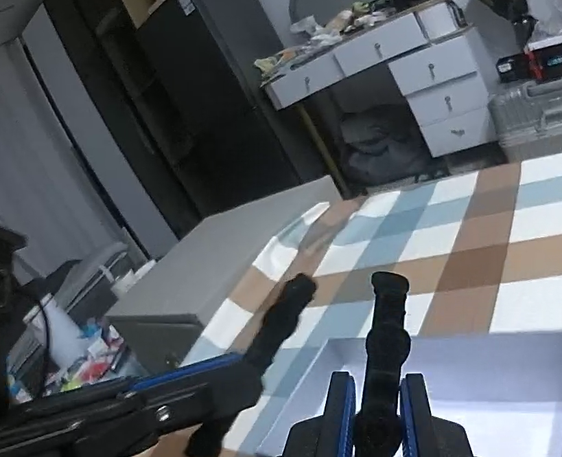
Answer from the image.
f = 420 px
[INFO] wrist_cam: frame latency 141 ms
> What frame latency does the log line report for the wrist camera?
141 ms
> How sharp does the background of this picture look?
The background looks somewhat soft and grainy, without much fine detail.
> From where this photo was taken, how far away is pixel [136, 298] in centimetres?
77.5 cm
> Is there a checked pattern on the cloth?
Yes, the cloth has a checked pattern of brown, blue and white.
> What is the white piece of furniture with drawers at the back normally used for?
It is normally used as a desk or table, with drawers for storing things.
